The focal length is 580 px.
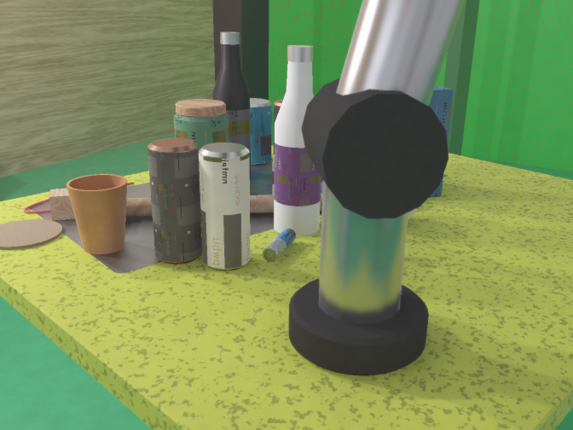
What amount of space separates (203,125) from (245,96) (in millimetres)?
134

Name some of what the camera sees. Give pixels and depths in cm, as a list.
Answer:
- coaster (21, 234): 72.5 cm
- battery (279, 245): 67.1 cm
- cup (100, 211): 65.7 cm
- can (176, 200): 62.8 cm

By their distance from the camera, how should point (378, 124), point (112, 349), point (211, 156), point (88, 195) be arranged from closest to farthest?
point (378, 124)
point (112, 349)
point (211, 156)
point (88, 195)

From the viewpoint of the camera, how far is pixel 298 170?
2.328 ft

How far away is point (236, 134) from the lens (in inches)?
36.83

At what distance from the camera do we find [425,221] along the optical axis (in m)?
0.795

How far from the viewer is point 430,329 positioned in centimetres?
53.1

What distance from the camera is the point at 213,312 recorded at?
0.559m

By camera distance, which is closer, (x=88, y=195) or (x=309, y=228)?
(x=88, y=195)

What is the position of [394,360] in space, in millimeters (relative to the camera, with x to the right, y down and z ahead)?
(87, 117, 461)

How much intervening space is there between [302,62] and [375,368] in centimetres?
37.7

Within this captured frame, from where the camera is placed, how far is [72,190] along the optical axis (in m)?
0.651

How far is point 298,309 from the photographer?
1.627 feet

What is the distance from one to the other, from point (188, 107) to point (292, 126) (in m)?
0.192

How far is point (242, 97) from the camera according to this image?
0.921 metres

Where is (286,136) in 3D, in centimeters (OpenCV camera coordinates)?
(0.0, -9.4, 70.0)

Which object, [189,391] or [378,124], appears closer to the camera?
[378,124]

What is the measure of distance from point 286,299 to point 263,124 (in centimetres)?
50.5
